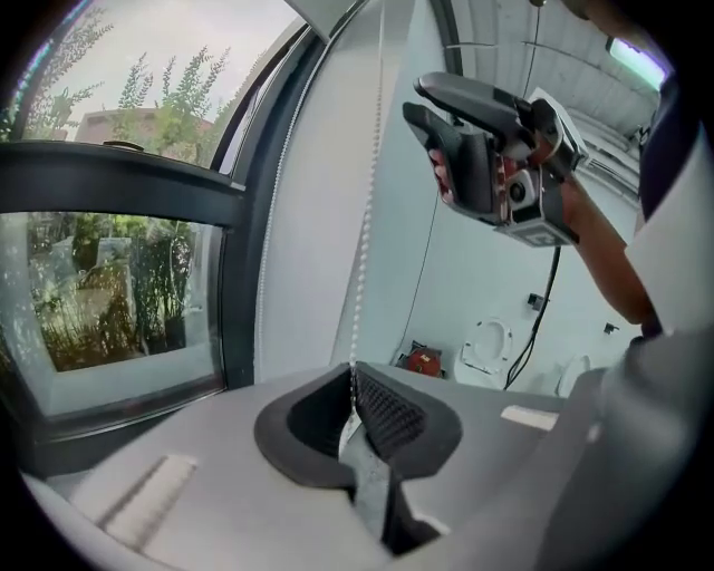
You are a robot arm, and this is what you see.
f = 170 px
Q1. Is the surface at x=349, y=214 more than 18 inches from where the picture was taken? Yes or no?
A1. no

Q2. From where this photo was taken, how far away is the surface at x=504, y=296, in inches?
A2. 42.4 inches

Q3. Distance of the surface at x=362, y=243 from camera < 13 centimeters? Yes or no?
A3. no

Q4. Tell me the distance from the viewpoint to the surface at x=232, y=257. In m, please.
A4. 0.339 meters

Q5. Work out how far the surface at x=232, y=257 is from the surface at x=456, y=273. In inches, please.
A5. 57.7 inches

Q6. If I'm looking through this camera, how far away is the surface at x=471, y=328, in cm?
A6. 118.9 centimeters

